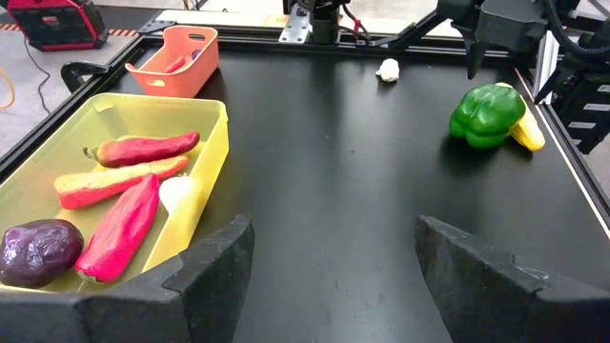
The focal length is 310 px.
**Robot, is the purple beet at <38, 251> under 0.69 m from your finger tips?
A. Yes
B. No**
A.

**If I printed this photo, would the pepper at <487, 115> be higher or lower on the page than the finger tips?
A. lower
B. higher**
B.

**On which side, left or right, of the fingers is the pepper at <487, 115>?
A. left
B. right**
B.

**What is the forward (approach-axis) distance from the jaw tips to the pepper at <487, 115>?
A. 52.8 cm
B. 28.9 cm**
B.

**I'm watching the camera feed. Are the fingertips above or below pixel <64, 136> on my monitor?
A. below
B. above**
A.

